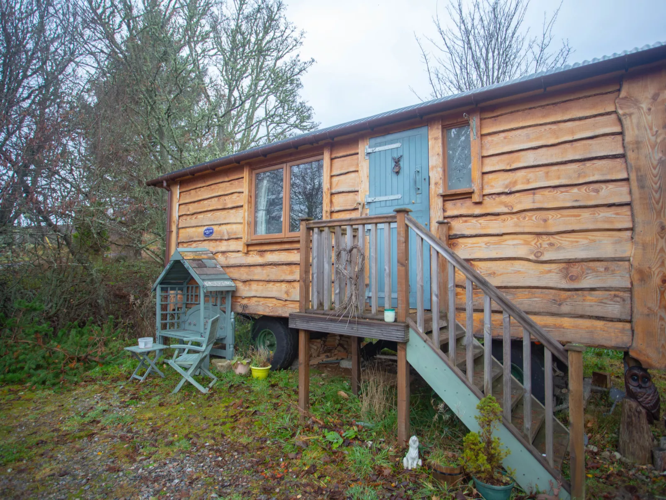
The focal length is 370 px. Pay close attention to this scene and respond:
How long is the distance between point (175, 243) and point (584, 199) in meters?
7.03

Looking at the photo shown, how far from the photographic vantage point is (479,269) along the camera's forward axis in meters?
4.09

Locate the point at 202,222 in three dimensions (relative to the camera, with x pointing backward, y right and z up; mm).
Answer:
(-7105, -2522, 537)

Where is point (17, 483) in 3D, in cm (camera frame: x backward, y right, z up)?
(-284, -244, -181)

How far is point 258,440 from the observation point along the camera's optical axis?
3547 mm

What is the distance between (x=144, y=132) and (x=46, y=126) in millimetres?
3383

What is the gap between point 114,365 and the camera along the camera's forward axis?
6.01 meters

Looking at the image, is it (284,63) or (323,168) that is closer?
(323,168)

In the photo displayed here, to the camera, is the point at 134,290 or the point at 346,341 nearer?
the point at 346,341

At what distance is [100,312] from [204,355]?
3825 millimetres

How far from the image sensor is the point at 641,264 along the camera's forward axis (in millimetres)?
3262

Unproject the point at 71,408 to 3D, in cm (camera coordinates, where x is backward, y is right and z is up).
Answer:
(-440, -313, -190)

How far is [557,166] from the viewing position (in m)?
3.76

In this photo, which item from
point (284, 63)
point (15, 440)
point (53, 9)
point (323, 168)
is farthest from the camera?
point (284, 63)

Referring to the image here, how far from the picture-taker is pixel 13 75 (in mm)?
6285

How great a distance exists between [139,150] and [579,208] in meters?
9.94

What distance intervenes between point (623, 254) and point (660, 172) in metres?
0.77

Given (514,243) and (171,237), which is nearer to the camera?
(514,243)

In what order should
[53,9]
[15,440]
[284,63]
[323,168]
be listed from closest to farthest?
[15,440] → [323,168] → [53,9] → [284,63]

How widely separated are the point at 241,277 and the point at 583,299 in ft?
16.0

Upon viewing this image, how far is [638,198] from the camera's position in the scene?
3.32 meters

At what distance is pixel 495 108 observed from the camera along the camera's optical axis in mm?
4145

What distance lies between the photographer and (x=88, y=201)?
7.40m
